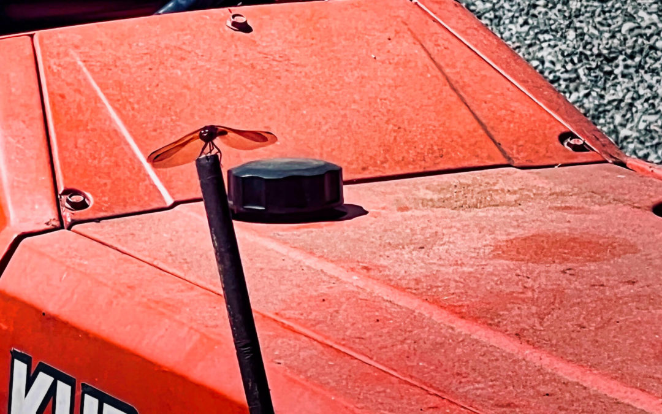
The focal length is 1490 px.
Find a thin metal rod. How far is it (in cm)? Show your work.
Location: (233, 286)
Edge pixels: (205, 156), (263, 413)
Size in pixels = √((263 - 205)² + (413 - 156)²) = 263 px
Real size ≈ 13.1 cm
Depth = focal length × real size / size in pixels = 1490 × 13.1 / 263 = 74.2 cm
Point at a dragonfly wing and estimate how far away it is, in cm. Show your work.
Location: (246, 138)
Edge pixels: (217, 137), (276, 140)
Size in pixels = √((276 - 217)² + (140 - 137)²) = 59 px
Real size ≈ 3.0 cm
Depth = focal length × real size / size in pixels = 1490 × 3.0 / 59 = 75.8 cm
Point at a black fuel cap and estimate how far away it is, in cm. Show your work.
Location: (284, 187)
Edge pixels: (228, 189), (341, 184)
Size in pixels = √((341 - 228)² + (189 - 184)²) = 113 px
Real size ≈ 7.7 cm
Depth = focal length × real size / size in pixels = 1490 × 7.7 / 113 = 101.5 cm
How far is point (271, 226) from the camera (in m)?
1.011
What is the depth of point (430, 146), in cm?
120.2
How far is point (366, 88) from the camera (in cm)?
126.7
